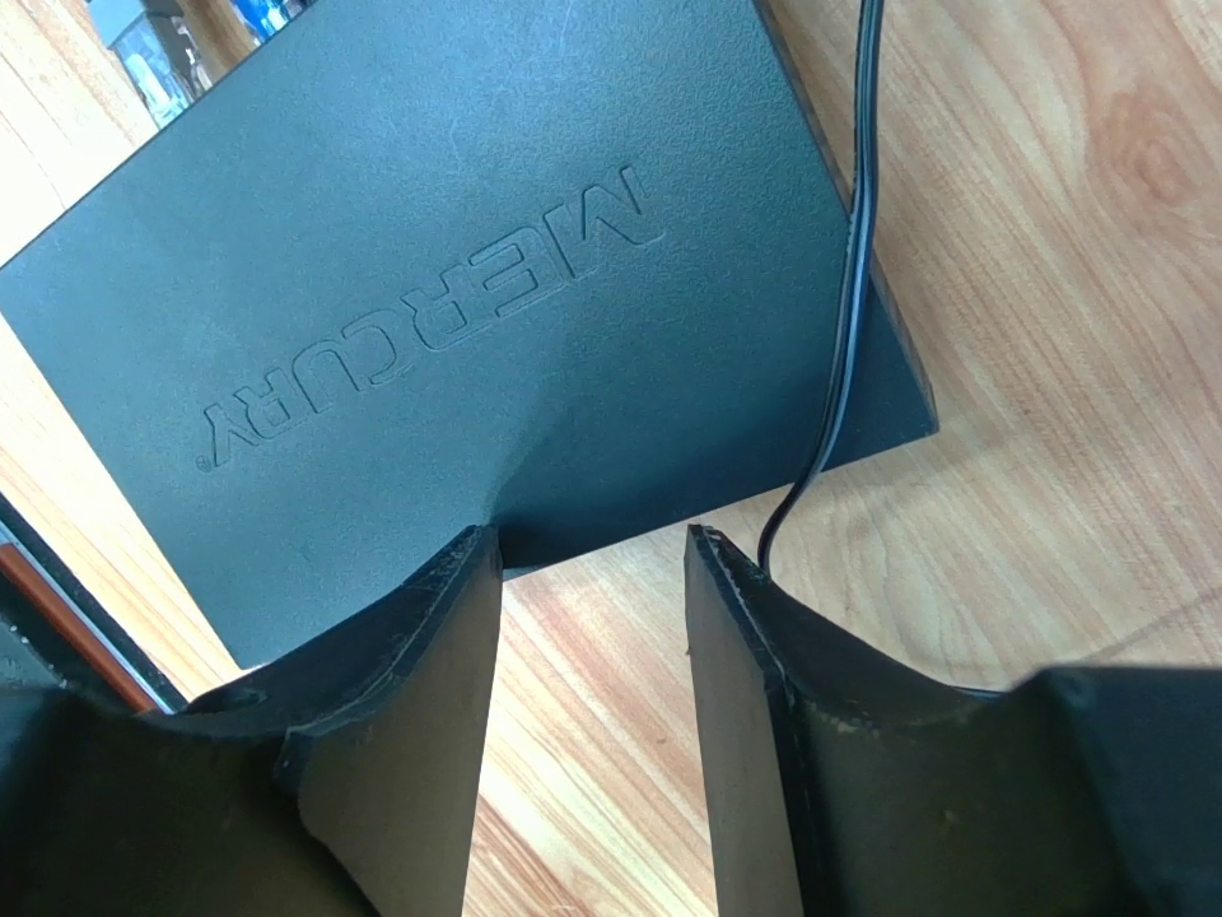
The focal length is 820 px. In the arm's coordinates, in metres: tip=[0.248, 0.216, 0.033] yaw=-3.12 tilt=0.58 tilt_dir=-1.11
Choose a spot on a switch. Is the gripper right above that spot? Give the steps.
Switch: at (439, 287)
Where the gripper would land: (589, 549)
Offset right in the image: about -0.024 m
Offset up in the image: about 0.048 m
Image right, in the arm's axes = (cos(yaw), sin(yaw)) = (cos(-3.12), sin(-3.12)) = (-1.000, -0.022)
Image up, in the arm's axes = (-sin(yaw), cos(yaw)) = (0.022, -1.000)
Move = offset right * image right + offset up * image up = -0.024 * (-1.000, -0.022) + 0.048 * (0.022, -1.000) = (0.025, -0.047) m
Goal = tip + move = (0.248, 0.216) + (0.025, -0.047) = (0.273, 0.169) m
Distance to move = sqrt(0.025^2 + (-0.047)^2) = 0.053 m
Lined up (within 0.02 m)? 0.053 >= 0.02, so no
